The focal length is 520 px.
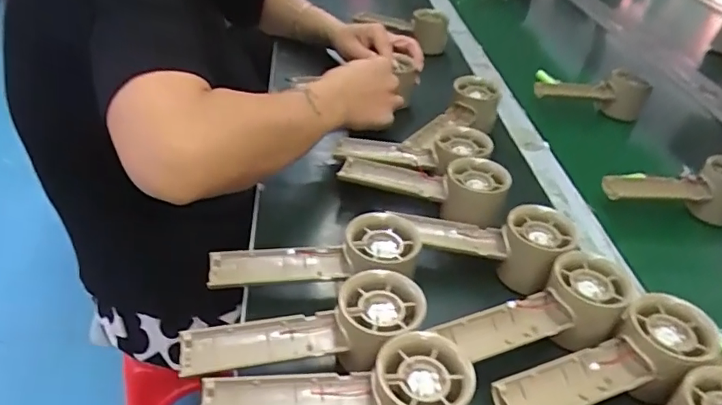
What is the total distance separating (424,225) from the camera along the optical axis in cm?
45.5

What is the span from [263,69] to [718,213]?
0.748 metres

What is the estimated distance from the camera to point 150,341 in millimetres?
688

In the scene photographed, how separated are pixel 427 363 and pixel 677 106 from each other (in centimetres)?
149.7

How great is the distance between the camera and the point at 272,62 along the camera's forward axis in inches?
36.04

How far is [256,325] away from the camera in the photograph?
0.348 m

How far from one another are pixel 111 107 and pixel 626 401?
1.337 feet

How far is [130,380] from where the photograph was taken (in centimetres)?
80.2

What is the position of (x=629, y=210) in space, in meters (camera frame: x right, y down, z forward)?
(0.299, 0.009, 0.575)

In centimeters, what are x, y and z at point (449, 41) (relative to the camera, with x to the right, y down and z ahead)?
(14.7, -26.6, 87.1)

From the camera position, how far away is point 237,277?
15.24 inches

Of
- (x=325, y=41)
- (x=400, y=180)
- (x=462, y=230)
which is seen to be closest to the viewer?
(x=462, y=230)

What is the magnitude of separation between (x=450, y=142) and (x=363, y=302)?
240mm

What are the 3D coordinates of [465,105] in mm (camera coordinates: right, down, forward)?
(122, -114, 613)

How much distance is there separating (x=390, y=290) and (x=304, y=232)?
17.7 cm

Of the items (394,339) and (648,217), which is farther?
(648,217)

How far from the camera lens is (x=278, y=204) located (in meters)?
0.520

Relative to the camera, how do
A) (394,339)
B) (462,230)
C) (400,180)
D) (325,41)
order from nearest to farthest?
(394,339), (462,230), (400,180), (325,41)

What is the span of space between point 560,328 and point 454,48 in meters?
0.584

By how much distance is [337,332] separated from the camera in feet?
1.143

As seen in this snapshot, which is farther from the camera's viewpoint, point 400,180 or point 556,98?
point 556,98

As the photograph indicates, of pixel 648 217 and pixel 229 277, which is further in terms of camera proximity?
pixel 648 217

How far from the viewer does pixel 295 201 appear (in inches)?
20.39
